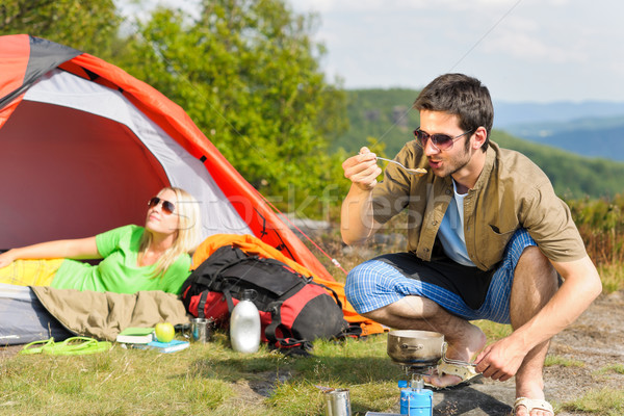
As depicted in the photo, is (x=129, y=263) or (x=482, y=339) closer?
(x=482, y=339)

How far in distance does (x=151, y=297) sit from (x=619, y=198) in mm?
5513

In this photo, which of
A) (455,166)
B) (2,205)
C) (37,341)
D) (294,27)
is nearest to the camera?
(455,166)

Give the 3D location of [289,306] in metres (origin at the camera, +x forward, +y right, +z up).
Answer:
(2.97, -0.11, -0.49)

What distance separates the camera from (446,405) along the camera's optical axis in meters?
2.19

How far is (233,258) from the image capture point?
331 centimetres

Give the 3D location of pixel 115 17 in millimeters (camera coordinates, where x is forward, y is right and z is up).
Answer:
(8508, -2800, 2726)

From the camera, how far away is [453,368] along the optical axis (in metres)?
2.33

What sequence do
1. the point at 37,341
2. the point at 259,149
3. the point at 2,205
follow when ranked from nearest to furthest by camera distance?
1. the point at 37,341
2. the point at 2,205
3. the point at 259,149

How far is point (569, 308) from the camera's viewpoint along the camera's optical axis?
1816 millimetres

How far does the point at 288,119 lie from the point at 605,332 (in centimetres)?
668

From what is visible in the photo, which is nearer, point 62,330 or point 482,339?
point 482,339

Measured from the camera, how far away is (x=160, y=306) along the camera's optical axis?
10.5 feet

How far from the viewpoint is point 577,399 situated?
2225 millimetres

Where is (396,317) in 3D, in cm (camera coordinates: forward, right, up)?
(223, 32, -41)

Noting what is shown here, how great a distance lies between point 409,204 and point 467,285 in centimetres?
38

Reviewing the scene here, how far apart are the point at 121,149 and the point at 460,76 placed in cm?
294

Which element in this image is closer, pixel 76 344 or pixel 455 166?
pixel 455 166

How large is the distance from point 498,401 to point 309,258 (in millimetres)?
1681

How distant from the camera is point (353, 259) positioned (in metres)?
4.50

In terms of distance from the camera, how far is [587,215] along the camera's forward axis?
216 inches

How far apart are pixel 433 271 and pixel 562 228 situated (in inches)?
22.1

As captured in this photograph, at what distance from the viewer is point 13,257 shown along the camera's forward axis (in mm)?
3334
